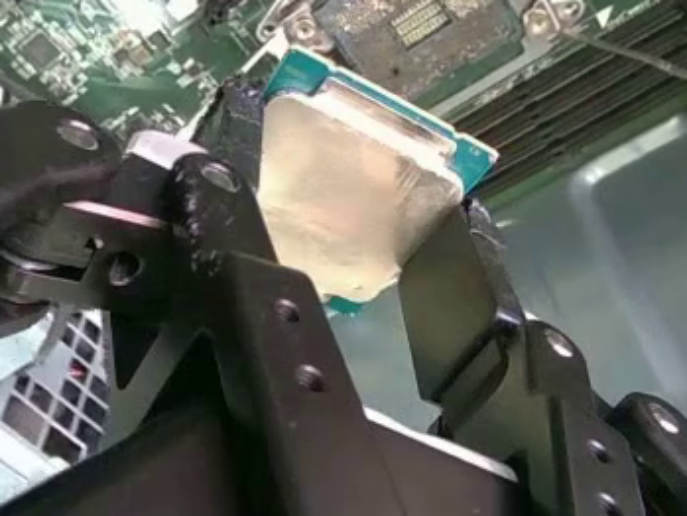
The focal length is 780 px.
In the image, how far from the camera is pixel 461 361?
128mm

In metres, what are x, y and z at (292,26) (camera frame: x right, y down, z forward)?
(-0.018, -0.082, 0.275)

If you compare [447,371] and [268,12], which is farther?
[268,12]

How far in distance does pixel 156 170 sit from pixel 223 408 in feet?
0.161

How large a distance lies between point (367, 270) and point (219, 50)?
0.523 feet

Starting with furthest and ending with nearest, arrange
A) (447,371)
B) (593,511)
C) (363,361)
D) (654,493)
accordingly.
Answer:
(363,361), (447,371), (654,493), (593,511)

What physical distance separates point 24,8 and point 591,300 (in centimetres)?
22.7

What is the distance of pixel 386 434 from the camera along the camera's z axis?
86 mm

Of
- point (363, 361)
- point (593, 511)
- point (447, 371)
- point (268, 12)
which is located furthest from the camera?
point (363, 361)

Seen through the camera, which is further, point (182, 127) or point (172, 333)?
point (182, 127)

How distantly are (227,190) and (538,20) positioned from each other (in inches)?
8.15

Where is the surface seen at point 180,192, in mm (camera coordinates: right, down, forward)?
(-23, -9, 107)

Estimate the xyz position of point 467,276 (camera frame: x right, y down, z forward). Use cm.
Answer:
(2.1, 0.3, 13.7)

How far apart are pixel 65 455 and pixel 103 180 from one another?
24.9cm

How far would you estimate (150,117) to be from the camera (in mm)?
302

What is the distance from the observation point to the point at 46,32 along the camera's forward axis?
0.280 metres

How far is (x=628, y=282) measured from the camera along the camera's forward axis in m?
0.272

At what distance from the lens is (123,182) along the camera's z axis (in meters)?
0.110

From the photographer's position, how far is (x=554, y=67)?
295mm

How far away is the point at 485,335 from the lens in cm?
12.6

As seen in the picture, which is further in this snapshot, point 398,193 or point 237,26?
point 237,26

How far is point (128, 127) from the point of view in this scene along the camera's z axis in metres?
0.304

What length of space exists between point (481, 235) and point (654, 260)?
0.151 metres
